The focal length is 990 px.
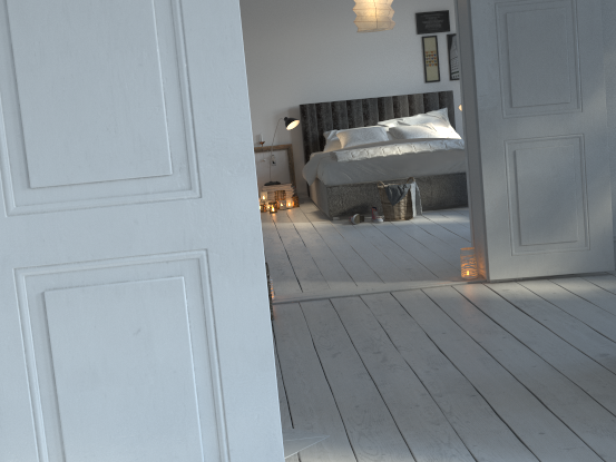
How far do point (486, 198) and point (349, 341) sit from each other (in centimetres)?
136

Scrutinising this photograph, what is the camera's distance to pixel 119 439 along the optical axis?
2202 mm

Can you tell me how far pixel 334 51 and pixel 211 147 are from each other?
8.80 metres

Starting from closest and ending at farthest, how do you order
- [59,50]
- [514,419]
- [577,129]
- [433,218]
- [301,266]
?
[59,50] < [514,419] < [577,129] < [301,266] < [433,218]

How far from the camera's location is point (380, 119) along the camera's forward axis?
35.2 feet

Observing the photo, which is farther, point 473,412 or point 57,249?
point 473,412

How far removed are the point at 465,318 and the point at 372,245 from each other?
2554mm

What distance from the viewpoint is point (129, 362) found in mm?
2184

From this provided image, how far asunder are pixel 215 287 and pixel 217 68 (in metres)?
0.48

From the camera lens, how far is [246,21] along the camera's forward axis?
34.9 ft

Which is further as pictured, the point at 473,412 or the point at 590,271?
the point at 590,271

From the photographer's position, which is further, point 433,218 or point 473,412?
point 433,218

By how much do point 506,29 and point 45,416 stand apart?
3700 mm

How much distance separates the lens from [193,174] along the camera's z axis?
215cm

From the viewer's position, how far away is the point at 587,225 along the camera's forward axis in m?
5.28

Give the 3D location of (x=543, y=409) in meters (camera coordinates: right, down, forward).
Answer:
(0.77, 0.59, 3.24)

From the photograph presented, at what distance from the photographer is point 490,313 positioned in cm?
467

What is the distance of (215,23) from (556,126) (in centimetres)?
346

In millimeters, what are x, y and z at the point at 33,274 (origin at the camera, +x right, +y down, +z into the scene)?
(-595, 94, 2147)

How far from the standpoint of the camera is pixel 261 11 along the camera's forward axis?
1063 cm

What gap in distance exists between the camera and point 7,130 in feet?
6.92

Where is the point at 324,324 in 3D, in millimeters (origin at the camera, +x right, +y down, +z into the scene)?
(81, 450, 4755)

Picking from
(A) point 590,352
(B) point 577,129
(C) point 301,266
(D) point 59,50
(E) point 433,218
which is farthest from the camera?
(E) point 433,218
